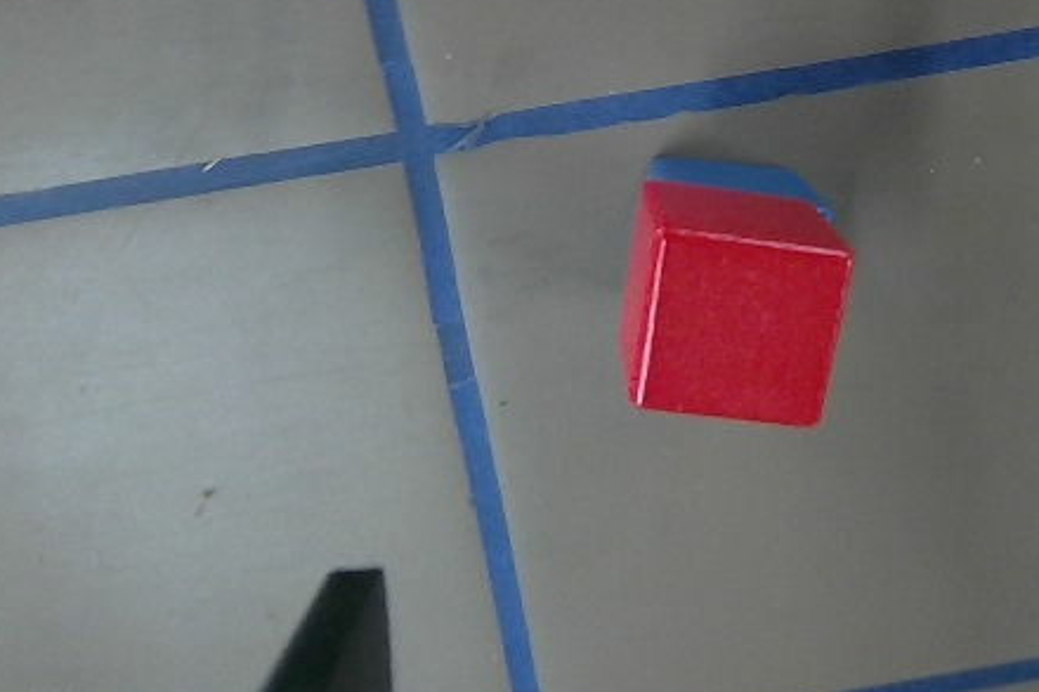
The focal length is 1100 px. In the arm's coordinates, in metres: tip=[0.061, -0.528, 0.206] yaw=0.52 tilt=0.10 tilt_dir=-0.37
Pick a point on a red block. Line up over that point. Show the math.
Red block: pixel (735, 296)
Going straight down, the gripper lands at: (653, 338)
Offset right in the image ~ 0.021 m
Offset up in the image ~ 0.010 m
Image right, in the arm's axes = (cos(yaw), sin(yaw)) = (cos(0.52), sin(0.52)) = (0.868, 0.497)
Image up, in the arm's axes = (-sin(yaw), cos(yaw)) = (-0.497, 0.868)
Move = offset right * image right + offset up * image up = 0.021 * (0.868, 0.497) + 0.010 * (-0.497, 0.868) = (0.013, 0.019) m
Target = tip + move = (0.061, -0.528) + (0.013, 0.019) = (0.074, -0.509) m
Distance to move = sqrt(0.013**2 + 0.019**2) = 0.023 m
Lined up before the move (within 0.02 m)? 0.023 >= 0.02, so no
